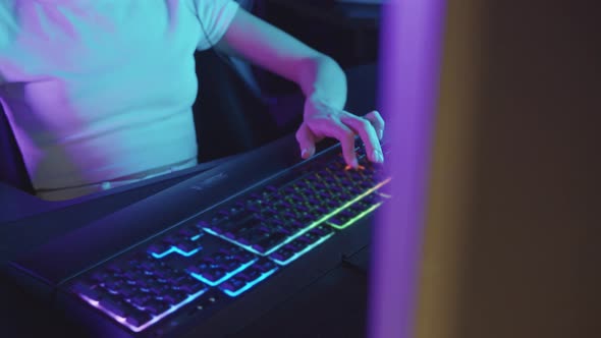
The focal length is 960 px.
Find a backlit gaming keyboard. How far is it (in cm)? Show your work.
Location: (232, 245)
Edge pixels: (89, 303), (388, 178)
Apparent size = √((388 - 89)² + (303 - 178)²) = 324 px
Physical size ≈ 34.0 cm
Depth = focal length × physical size / apparent size = 960 × 34.0 / 324 = 100.7 cm
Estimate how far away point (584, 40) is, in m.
0.579
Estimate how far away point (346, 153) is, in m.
1.199
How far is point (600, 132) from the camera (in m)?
0.585
